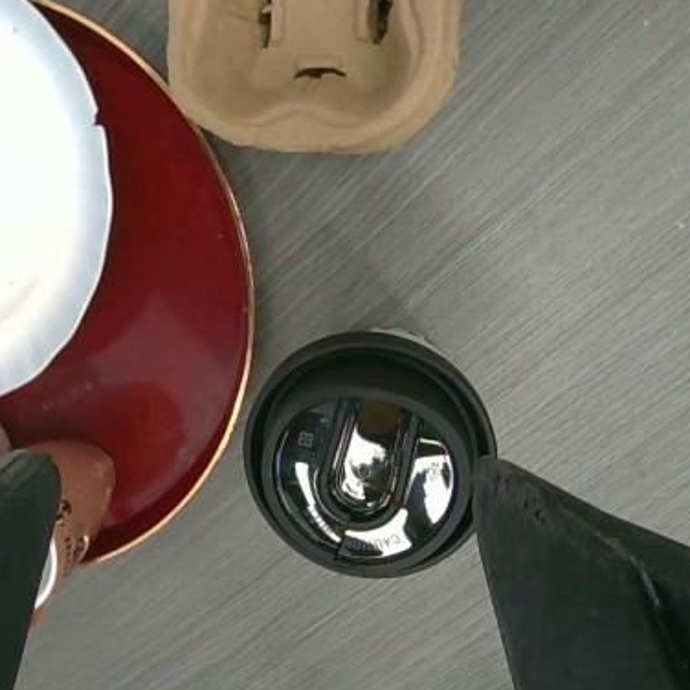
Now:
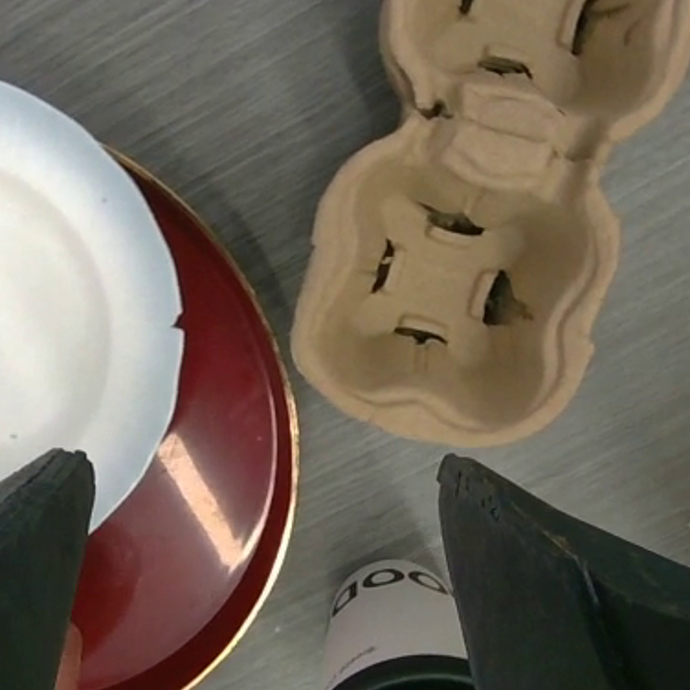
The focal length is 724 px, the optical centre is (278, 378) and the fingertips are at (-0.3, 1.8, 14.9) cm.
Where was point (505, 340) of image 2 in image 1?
[389, 46]
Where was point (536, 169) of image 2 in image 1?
out of view
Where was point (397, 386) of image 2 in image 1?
[278, 104]
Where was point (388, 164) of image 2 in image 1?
out of view
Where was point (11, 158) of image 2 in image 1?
out of view
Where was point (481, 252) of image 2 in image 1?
out of view
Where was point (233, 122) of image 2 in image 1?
out of view
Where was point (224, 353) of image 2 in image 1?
[170, 161]
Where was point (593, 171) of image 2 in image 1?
out of view
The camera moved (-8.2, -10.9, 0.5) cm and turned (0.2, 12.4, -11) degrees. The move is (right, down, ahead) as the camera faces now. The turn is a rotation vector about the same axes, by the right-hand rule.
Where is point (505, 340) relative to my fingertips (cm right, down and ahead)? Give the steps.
Match in image 1: (389, 46)
Lens distortion: small
With the camera's turn undone = (389, 46) rotated by (-0.2, -12.4, 11) degrees = (292, 67)
Parallax in y = 67 - 340 = -273 px
Pixels from centre = 67 - 378 = -311 px
Depth = (focal length * move down - pixels from centre * move ahead) / parallax = (724 * (-10.9) - (-311) * 0.5) / (-273) = (-7891.6 - (-155.5)) / (-273) = -7736.1 / (-273) = 28.3 cm
Right of the camera = (x - centre x) * depth / focal length = (505 - 278) * 28.3 / 724 = 8.9 cm
Down from the camera = (y - centre y) * depth / focal length = (340 - 378) * 28.3 / 724 = -1.5 cm
Offset = (right, down, depth) - fingertips = (8.9, -1.5, 28.3) - (-0.3, 1.8, 14.9) = (9.2, -3.3, 13.4) cm
Between the fingers? no
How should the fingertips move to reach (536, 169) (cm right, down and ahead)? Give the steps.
Match in image 1: out of view, so can't triangulate
Depth ~ 23.9 cm
Right of the camera = (x - centre x) * depth / focal length = (536 - 278) * 23.9 / 724 = 8.5 cm
Down from the camera = (y - centre y) * depth / focal length = (169 - 378) * 23.9 / 724 = -6.9 cm
Offset = (right, down, depth) - fingertips = (8.5, -6.9, 23.9) - (-0.3, 1.8, 14.9) = (8.8, -8.7, 9.0) cm
Between the fingers? no
